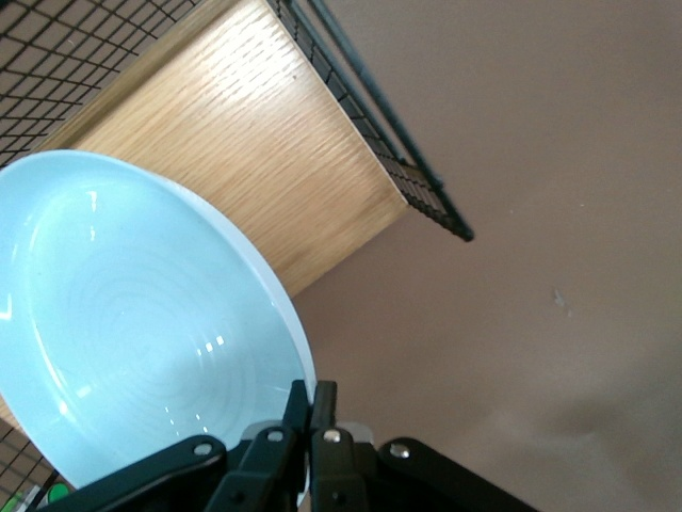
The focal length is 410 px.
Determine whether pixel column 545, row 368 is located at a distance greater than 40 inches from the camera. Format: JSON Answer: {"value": false}
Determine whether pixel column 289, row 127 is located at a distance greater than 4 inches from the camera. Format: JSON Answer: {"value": true}
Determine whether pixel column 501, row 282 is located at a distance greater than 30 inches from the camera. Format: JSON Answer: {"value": false}
